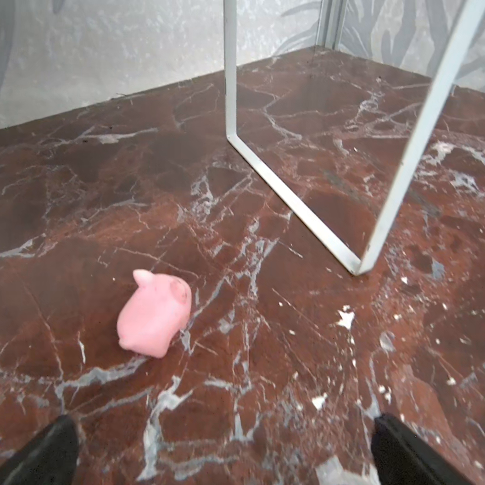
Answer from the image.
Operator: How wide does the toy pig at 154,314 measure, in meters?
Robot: I'd put it at 0.033 m.
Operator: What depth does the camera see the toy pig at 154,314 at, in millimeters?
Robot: Close to 157 mm.
